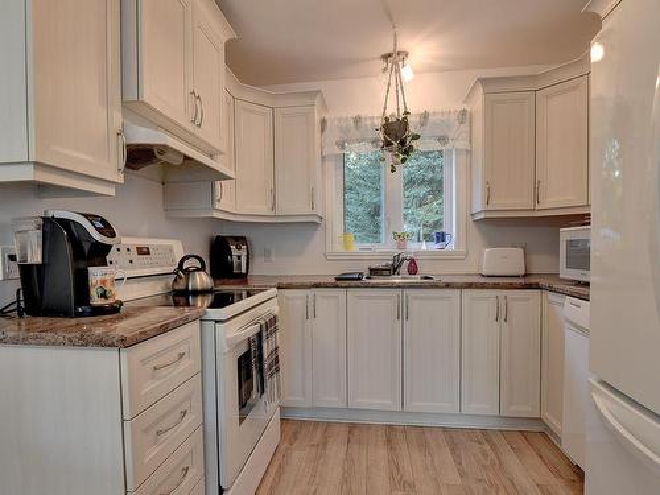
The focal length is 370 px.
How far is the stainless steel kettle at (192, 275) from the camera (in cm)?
196.9
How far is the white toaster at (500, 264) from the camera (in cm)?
256.6
